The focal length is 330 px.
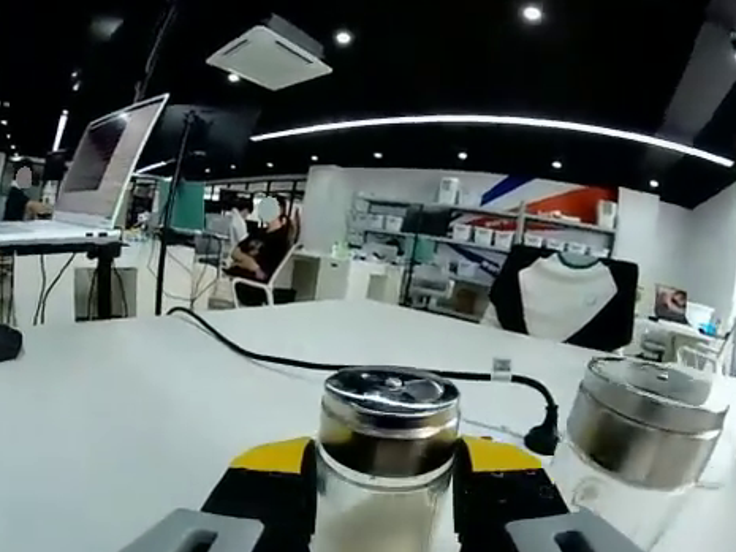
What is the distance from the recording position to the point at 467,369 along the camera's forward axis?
0.45 m

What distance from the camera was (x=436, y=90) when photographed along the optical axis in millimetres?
3469

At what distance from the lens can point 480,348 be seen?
580 mm

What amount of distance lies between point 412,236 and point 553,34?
2606 mm

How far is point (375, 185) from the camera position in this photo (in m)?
5.45

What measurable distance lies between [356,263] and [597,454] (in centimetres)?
331.8

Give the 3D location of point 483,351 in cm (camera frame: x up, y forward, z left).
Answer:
(-13.6, 56.4, -20.7)

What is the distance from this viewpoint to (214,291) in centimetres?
200.9

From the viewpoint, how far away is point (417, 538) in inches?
3.36

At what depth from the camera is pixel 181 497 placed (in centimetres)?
13.2

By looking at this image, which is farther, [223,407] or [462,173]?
[462,173]

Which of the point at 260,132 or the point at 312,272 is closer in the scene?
the point at 312,272

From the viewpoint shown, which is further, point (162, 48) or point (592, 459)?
point (162, 48)

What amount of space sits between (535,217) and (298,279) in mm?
3375

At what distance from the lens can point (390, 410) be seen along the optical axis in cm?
8.9

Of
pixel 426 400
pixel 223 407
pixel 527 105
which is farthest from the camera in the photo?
pixel 527 105

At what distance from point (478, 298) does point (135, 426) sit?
4.53 metres

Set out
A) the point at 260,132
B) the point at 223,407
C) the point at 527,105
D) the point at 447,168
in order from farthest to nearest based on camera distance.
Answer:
the point at 447,168 → the point at 260,132 → the point at 527,105 → the point at 223,407

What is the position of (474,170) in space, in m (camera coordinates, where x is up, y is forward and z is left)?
(1.840, 5.343, -1.796)

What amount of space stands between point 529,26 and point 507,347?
2.77 m

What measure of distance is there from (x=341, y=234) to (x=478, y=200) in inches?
90.53

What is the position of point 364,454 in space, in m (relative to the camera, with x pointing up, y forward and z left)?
(-0.051, 0.086, 0.001)

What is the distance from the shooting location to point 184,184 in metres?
1.47
